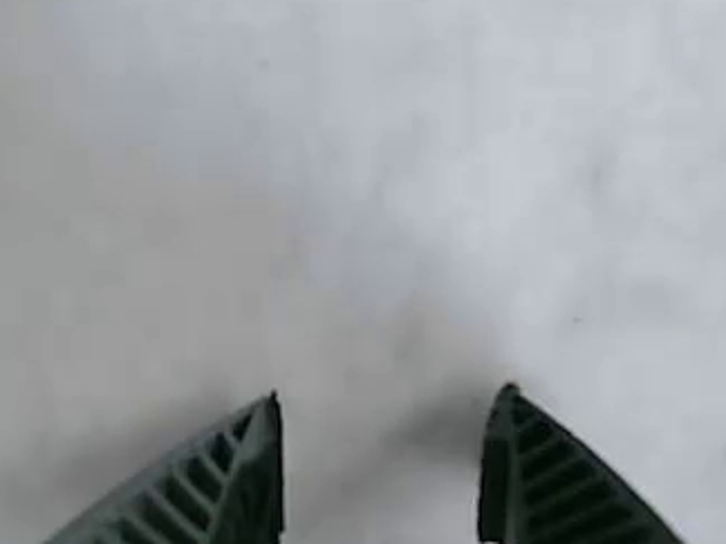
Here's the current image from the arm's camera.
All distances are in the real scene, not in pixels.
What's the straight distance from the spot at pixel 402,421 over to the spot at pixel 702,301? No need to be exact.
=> 4 centimetres
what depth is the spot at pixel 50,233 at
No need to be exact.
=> 13 centimetres
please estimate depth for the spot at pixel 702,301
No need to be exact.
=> 13 centimetres
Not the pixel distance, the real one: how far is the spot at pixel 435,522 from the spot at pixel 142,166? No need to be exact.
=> 6 centimetres
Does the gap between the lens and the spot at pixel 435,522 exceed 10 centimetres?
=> Yep
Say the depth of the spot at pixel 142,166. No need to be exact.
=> 13 centimetres
